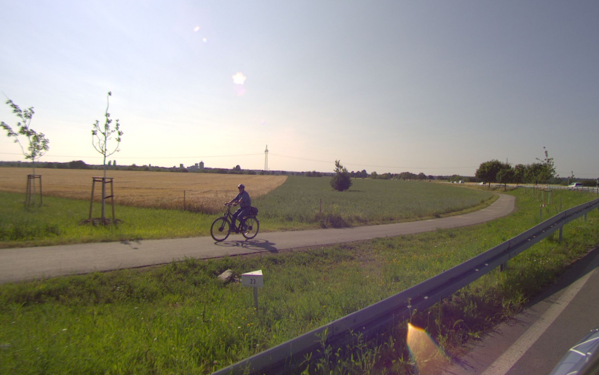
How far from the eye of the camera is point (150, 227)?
13.3 metres

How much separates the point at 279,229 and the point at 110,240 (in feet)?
20.7

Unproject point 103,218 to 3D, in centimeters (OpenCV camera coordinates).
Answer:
(-768, 115, 1376)

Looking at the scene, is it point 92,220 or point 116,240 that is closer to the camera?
point 116,240

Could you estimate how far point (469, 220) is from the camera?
23426mm

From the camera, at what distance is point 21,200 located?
22.4 m

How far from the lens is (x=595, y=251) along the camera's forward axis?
7203 mm

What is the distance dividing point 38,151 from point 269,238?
16.7 metres

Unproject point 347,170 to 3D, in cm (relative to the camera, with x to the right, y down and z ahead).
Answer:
(1071, -355, 7683)

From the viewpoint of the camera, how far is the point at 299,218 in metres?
17.5

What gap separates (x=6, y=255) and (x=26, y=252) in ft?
1.36

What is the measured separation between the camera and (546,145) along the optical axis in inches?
1448

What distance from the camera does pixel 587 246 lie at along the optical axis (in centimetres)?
749

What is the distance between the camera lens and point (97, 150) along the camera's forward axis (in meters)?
13.8

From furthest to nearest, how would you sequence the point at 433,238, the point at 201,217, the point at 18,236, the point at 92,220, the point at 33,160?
the point at 33,160
the point at 201,217
the point at 433,238
the point at 92,220
the point at 18,236

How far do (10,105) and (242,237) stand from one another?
1745cm

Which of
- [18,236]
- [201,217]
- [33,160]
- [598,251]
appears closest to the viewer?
[598,251]

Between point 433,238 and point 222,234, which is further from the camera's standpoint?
point 433,238

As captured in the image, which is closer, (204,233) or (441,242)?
(204,233)

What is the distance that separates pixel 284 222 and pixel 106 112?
8717 mm

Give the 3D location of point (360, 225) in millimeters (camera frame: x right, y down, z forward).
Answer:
(3075, 1837, 17618)

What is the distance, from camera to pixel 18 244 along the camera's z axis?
8.89 meters

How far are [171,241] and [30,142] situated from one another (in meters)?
16.0
